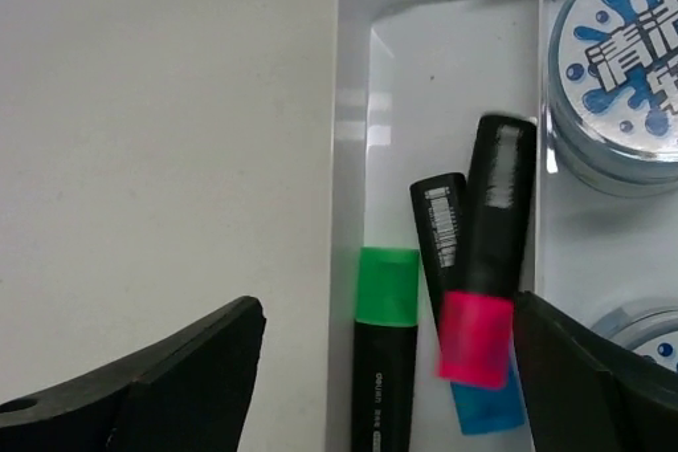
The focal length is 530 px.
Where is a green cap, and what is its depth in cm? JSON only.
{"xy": [389, 272], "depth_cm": 21.7}
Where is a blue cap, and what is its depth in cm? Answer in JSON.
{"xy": [486, 411], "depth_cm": 21.1}
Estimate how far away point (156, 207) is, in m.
0.27
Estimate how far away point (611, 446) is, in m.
0.08
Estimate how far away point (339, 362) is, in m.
0.22
